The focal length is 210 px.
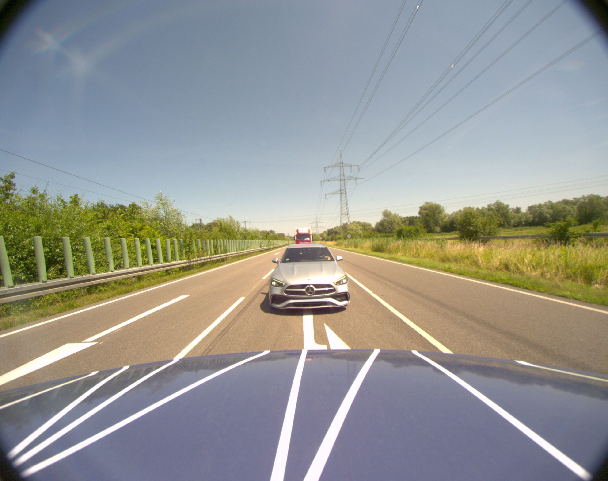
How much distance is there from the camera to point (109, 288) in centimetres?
808

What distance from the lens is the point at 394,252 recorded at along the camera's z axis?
63.0 feet

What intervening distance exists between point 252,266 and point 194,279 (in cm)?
473

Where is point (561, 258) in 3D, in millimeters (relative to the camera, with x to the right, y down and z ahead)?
(9044, 542, 7534)

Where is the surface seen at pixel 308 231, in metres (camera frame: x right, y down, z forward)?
(0.51, -1.64, 32.07)

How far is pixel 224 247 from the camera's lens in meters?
18.8

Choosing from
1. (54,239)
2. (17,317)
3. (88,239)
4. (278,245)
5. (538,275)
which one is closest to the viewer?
(17,317)

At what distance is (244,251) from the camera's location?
24.7 metres

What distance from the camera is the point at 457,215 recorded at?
903 inches

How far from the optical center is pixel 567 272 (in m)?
7.01

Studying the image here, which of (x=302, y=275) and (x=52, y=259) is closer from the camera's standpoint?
(x=302, y=275)

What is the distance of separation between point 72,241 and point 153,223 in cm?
614

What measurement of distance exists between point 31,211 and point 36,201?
5.21ft

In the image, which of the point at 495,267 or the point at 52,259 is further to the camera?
the point at 495,267

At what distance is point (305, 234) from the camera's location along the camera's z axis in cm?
3145

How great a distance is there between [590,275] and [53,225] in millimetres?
17590

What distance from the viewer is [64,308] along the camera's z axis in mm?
5767

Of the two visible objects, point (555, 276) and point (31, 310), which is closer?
point (31, 310)

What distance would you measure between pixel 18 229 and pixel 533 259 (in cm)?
1810

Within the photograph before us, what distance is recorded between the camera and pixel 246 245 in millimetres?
25545

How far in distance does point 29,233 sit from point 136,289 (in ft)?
10.9

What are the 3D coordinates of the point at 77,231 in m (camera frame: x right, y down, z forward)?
(-8.44, -0.42, 7.92)

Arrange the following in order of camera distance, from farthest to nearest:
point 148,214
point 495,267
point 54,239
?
point 148,214 > point 495,267 > point 54,239
